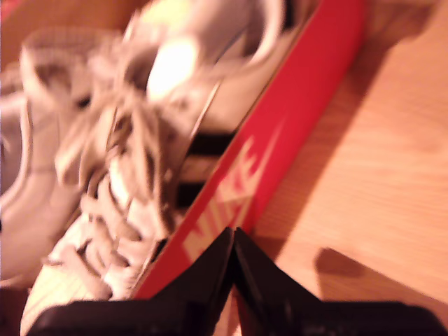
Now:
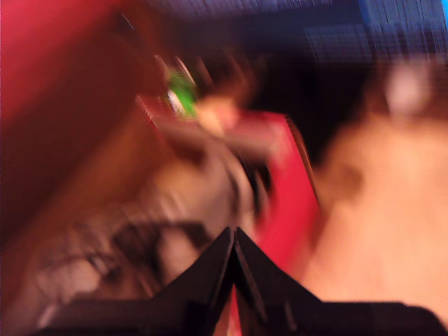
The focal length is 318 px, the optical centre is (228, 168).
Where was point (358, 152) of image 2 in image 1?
out of view
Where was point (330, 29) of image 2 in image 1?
out of view
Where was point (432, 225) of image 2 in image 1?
out of view
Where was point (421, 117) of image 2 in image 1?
out of view
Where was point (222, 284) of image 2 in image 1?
on the gripper
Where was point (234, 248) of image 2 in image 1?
on the gripper
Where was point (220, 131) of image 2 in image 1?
out of view
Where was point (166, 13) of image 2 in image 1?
out of view
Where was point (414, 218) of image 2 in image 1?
out of view
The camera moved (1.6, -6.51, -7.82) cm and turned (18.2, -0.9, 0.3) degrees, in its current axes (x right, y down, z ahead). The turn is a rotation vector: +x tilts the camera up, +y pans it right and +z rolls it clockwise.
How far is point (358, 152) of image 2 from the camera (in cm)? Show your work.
Match in image 1: out of view, so can't triangulate
Depth ~ 39.3 cm
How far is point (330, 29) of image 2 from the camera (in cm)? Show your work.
Match in image 1: out of view, so can't triangulate
Depth ~ 28.1 cm
